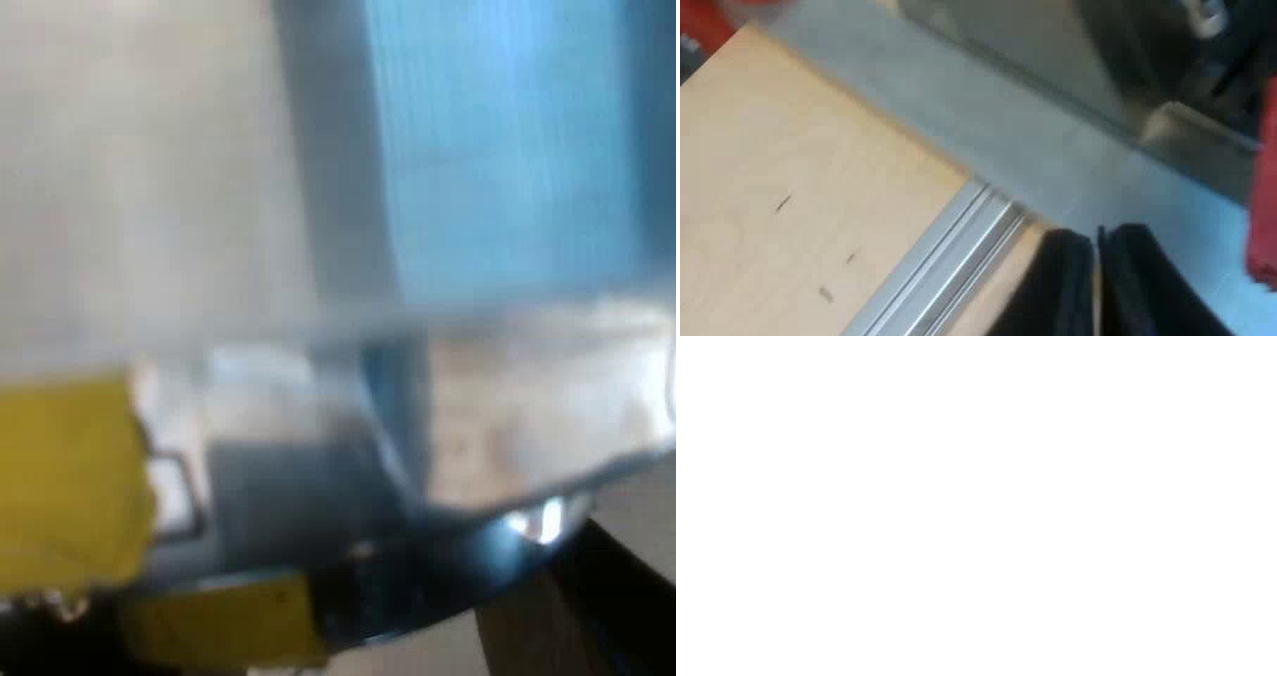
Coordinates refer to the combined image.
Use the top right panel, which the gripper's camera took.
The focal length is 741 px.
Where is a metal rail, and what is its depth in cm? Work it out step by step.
Pixel: (916, 281)
Edge pixels: (886, 280), (944, 328)
Size in the image = √((944 − 886)² + (328 − 280)²) = 75 px
True size ≈ 3.8 cm
Depth = focal length × true size ÷ size in the image = 741 × 3.8 ÷ 75 = 37.5 cm
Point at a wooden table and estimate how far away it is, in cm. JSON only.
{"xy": [781, 207], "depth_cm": 43.6}
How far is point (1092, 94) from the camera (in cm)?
32.7
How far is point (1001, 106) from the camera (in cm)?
36.9
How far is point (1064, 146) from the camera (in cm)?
34.7
